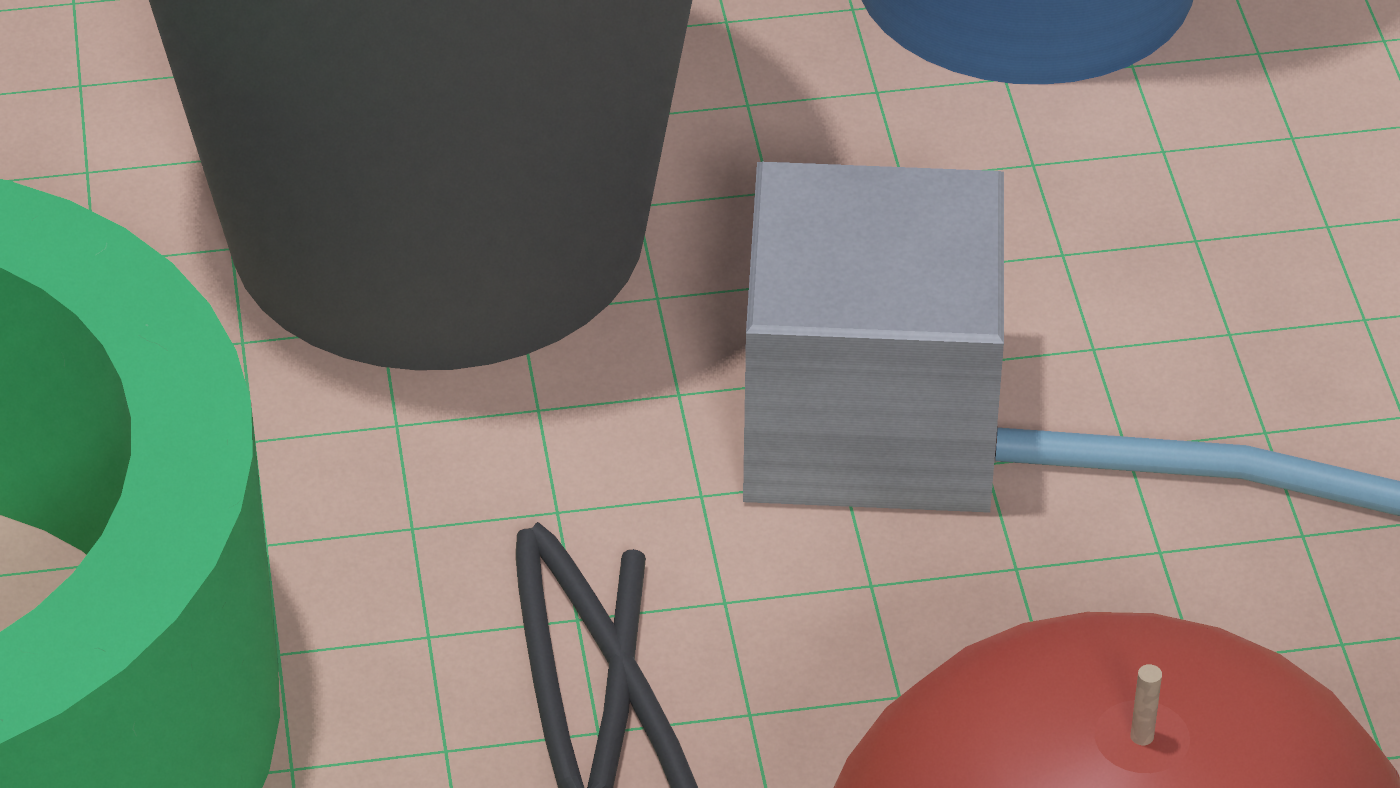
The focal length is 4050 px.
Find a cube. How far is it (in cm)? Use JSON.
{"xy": [874, 336], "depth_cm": 52.2}
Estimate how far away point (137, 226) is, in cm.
58.4
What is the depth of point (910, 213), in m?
0.538
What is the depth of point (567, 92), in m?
0.525
